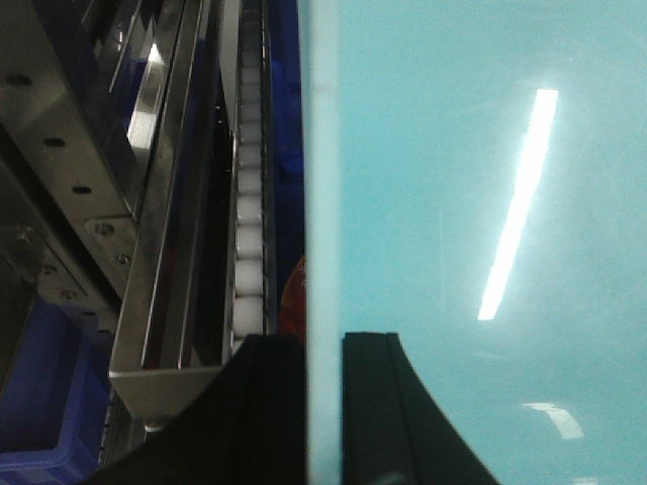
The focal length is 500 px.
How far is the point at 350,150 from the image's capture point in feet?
0.617

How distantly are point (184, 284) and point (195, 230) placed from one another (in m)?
0.051

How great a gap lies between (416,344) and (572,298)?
6.1 centimetres

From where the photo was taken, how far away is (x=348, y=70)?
18.4 centimetres

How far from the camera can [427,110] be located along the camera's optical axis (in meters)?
0.187

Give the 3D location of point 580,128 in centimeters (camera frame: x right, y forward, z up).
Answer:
(9.9, 18.5, 3.4)

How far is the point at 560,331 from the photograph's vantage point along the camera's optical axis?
0.187 meters

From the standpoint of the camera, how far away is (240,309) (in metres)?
0.383

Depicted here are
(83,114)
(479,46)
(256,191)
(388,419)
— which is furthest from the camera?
(256,191)

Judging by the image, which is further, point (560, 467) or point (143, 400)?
point (143, 400)

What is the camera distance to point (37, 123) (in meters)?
0.283

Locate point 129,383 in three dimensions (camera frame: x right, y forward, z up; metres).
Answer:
(-0.115, 0.319, -0.103)

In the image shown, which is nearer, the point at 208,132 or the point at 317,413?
the point at 317,413

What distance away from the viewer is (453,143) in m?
0.187

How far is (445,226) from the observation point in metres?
0.186

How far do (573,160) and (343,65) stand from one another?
0.301 feet

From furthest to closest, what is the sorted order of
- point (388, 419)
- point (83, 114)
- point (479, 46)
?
point (83, 114) > point (479, 46) > point (388, 419)

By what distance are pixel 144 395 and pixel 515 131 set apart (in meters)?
0.277

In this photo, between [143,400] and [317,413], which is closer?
[317,413]

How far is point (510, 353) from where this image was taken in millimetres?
185

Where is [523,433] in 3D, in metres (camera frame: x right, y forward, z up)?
(0.077, 0.185, -0.078)

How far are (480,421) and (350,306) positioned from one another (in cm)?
6.4

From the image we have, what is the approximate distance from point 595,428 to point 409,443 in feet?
0.488
